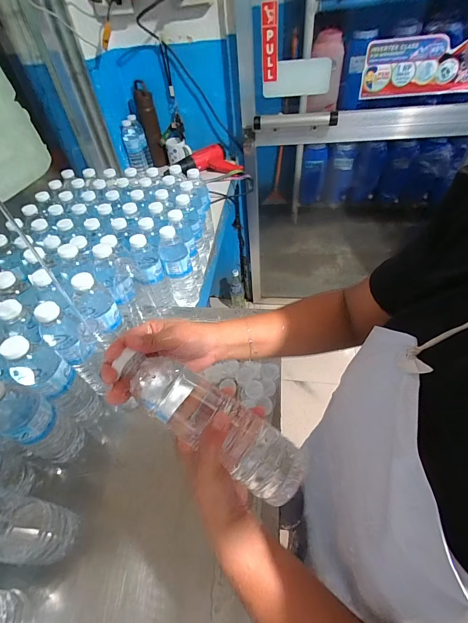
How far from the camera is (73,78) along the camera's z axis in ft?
3.141

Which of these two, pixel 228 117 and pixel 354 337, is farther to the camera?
pixel 228 117

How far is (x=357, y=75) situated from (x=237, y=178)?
1067mm

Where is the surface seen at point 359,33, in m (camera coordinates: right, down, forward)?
(0.653, -1.451, 1.579)

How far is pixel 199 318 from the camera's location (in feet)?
2.186

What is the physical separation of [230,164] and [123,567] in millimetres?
1218

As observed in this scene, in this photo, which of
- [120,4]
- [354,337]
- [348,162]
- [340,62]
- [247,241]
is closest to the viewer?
[354,337]

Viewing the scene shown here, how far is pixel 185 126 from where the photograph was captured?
119.0 cm

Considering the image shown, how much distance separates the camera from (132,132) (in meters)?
1.123

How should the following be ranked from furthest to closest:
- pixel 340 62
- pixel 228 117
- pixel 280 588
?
pixel 340 62
pixel 228 117
pixel 280 588

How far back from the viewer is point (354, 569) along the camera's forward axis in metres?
0.268

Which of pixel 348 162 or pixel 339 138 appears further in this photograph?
pixel 348 162

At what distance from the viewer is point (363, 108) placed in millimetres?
1060

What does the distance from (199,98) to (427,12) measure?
4.683 feet

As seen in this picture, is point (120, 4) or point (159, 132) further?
point (159, 132)

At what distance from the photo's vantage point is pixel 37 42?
0.890 meters

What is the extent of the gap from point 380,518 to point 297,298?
66.47 inches

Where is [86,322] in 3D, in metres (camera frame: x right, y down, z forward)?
(-0.242, 0.018, 0.495)

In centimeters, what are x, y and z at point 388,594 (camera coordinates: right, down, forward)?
(11.0, 20.1, 21.5)

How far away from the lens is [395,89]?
102.1cm

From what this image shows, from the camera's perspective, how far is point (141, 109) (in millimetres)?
1143

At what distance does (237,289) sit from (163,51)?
3.423 ft

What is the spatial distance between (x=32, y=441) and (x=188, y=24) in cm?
124.7
